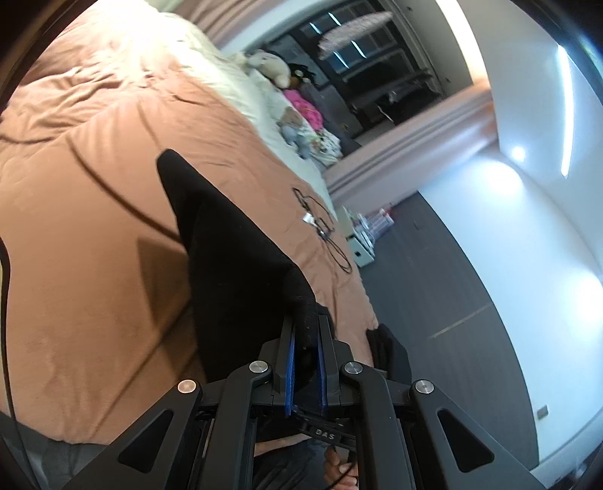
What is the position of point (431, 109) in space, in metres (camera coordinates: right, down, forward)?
(1.117, -1.316, 1.459)

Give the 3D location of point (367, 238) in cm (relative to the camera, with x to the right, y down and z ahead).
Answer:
(59.7, -21.5, 207.9)

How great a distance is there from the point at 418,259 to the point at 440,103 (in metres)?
1.458

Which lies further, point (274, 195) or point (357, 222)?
point (357, 222)

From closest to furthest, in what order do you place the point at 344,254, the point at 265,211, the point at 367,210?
the point at 265,211 → the point at 344,254 → the point at 367,210

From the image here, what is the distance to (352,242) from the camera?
6.223 ft

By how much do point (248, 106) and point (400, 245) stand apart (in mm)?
1733

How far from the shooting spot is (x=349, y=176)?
1869 millimetres

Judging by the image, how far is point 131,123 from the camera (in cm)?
33.7

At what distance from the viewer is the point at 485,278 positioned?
1.405 m

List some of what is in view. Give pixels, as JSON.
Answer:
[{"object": "bed", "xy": [94, 226]}]

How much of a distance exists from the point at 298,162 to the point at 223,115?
0.684 m

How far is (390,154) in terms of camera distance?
5.700 ft

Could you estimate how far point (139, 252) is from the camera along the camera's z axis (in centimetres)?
27.5

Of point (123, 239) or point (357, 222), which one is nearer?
point (123, 239)

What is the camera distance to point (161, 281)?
11.41 inches

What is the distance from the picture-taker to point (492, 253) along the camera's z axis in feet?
4.731

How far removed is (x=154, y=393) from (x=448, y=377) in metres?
1.769
